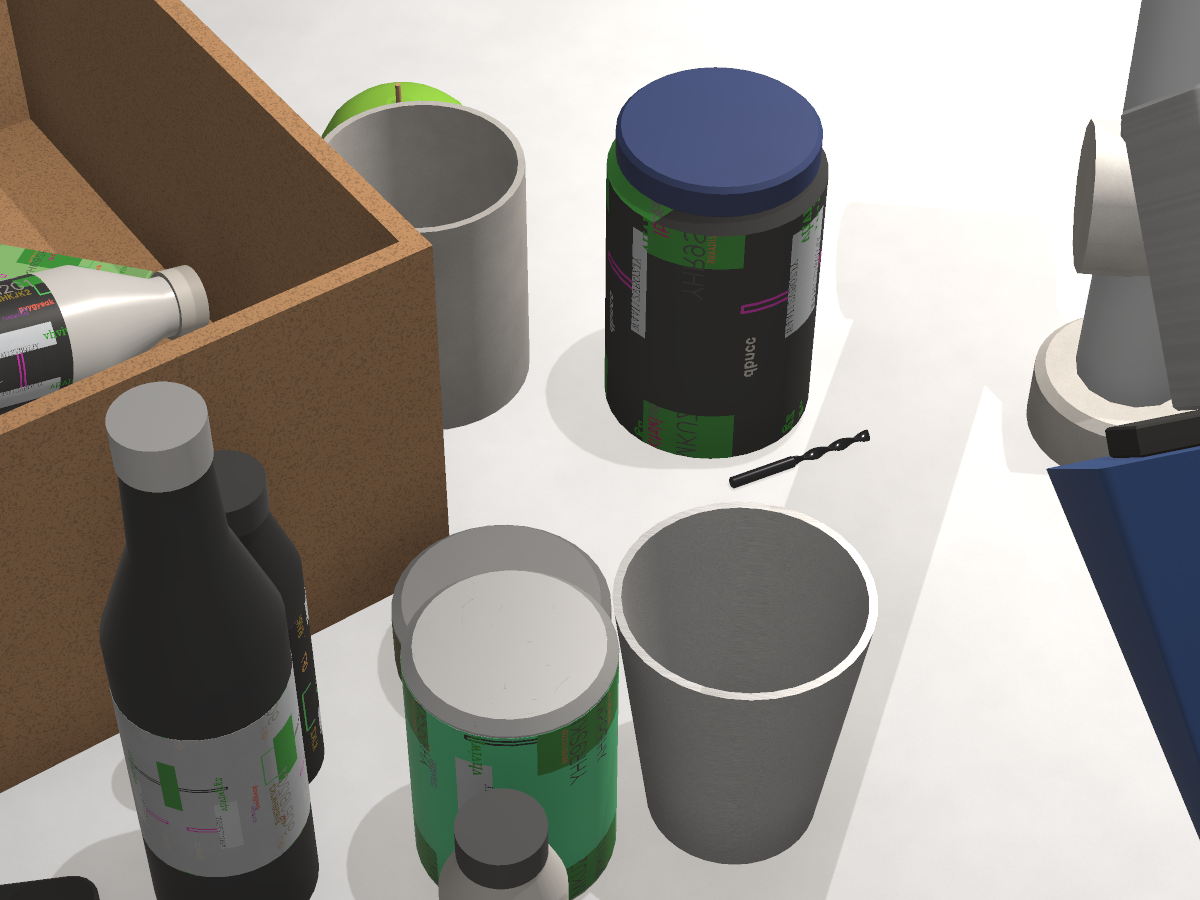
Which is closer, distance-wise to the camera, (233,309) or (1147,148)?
(1147,148)

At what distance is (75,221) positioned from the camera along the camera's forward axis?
1.127 meters

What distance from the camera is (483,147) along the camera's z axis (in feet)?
3.344

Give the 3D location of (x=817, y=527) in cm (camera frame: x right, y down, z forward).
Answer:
(7.7, 2.7, 83.8)

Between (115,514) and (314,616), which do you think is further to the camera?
(314,616)

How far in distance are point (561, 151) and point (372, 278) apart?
1.120ft

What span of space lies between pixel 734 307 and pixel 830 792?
19.7 centimetres

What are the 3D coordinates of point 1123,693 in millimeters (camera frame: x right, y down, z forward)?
(204, 95, 929)

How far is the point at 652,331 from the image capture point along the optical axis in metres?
0.971

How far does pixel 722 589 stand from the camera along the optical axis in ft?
2.847

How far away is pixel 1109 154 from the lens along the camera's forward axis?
3.023 feet

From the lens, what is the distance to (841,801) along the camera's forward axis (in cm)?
89.1

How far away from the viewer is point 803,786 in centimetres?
84.1

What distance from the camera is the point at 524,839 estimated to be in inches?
29.58

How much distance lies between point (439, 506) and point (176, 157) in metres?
0.204

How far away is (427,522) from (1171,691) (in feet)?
1.754

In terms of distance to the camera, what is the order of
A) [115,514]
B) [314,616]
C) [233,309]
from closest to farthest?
[115,514] → [314,616] → [233,309]

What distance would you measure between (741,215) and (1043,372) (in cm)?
16.9

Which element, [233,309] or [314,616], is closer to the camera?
[314,616]

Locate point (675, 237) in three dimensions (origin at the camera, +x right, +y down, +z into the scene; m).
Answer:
(0.030, -0.083, 0.931)

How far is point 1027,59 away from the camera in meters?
1.229

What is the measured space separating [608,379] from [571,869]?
0.843 feet

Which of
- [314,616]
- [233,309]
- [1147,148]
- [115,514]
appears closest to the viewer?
[1147,148]
